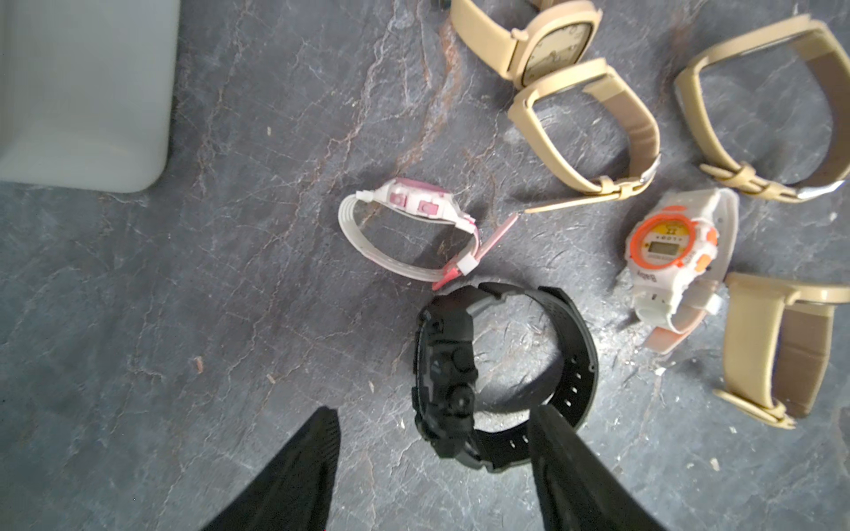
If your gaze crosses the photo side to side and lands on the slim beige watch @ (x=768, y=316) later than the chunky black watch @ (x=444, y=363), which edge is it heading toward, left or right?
Right.
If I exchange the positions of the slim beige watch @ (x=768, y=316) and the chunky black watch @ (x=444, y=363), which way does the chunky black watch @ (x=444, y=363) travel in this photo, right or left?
Right.
